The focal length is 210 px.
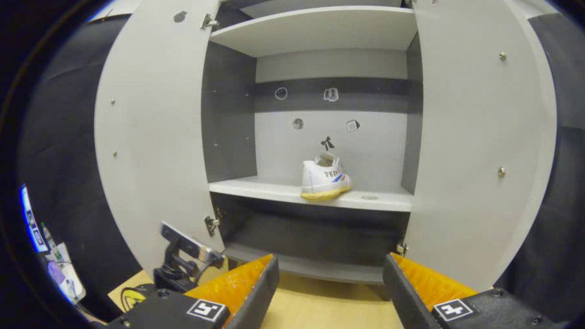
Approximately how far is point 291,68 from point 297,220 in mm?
578

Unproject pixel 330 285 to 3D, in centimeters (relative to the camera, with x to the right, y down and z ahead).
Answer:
(9.3, 38.4, 48.3)

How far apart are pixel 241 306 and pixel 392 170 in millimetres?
620

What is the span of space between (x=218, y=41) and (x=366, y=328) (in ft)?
2.981

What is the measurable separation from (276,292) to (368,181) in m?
0.479

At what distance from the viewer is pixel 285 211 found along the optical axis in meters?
0.724

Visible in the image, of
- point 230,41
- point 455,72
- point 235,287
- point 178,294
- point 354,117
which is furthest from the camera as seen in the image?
point 354,117

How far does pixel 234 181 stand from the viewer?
571 mm

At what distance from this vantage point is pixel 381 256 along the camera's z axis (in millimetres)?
437

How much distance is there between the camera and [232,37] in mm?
443

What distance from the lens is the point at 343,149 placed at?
636mm

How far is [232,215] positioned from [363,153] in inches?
17.74

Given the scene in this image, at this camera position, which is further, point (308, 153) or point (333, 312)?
point (308, 153)

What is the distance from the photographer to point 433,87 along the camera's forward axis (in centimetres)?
22.9

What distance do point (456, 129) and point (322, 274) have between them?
42.0cm

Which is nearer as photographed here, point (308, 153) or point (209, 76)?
point (209, 76)

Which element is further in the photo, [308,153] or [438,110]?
[308,153]

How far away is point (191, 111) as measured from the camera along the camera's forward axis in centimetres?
42.4

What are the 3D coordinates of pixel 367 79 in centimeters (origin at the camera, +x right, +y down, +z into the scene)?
(21.5, -30.1, 55.9)

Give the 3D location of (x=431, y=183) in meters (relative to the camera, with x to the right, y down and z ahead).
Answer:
(0.195, 0.028, 0.244)

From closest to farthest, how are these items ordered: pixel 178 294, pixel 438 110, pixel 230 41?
1. pixel 178 294
2. pixel 438 110
3. pixel 230 41

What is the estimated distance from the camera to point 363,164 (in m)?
0.624

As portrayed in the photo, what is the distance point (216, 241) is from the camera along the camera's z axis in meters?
0.491
